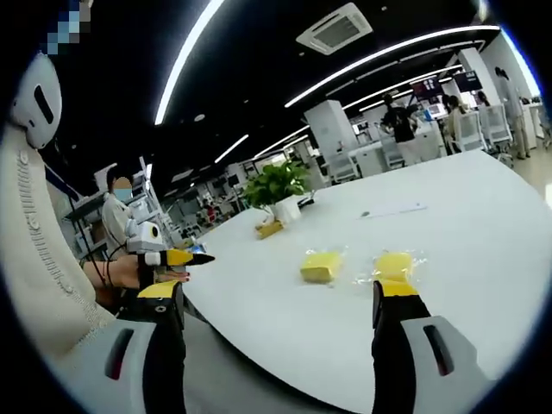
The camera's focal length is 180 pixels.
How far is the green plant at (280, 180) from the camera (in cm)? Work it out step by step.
Real span ≈ 36.2 cm
Edge pixels: (244, 194), (306, 171)
Apparent span = √((306 - 244)² + (194 - 171)²) = 66 px
Depth = focal length × real span / apparent span = 180 × 36.2 / 66 = 98.7 cm
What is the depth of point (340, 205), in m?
0.87
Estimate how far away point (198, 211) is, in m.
5.87
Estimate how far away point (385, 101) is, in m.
2.21
